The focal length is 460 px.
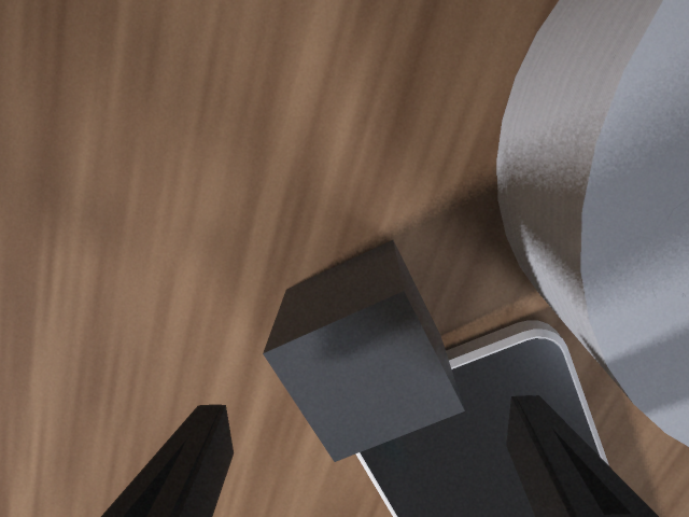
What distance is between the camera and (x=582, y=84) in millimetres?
74

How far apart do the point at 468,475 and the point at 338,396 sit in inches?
2.60

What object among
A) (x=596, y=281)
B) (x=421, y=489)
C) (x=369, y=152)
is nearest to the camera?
(x=596, y=281)

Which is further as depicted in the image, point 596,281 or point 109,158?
point 109,158

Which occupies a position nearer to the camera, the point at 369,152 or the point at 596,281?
the point at 596,281

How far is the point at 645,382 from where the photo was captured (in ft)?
0.264

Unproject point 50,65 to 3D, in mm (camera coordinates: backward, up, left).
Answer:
(-111, 45, 69)

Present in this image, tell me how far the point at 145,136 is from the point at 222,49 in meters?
0.029

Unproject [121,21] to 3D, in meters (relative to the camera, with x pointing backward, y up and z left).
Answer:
(-0.107, 0.054, 0.051)

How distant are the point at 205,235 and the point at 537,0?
98mm

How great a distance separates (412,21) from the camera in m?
0.104

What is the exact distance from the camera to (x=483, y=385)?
0.422 feet

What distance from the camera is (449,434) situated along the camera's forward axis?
0.135 metres

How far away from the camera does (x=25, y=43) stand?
0.109m

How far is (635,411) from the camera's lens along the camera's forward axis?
0.140m

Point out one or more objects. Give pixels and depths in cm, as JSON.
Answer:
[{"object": "block", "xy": [362, 354], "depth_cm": 9.8}]

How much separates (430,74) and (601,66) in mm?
46

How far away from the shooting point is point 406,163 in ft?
0.380
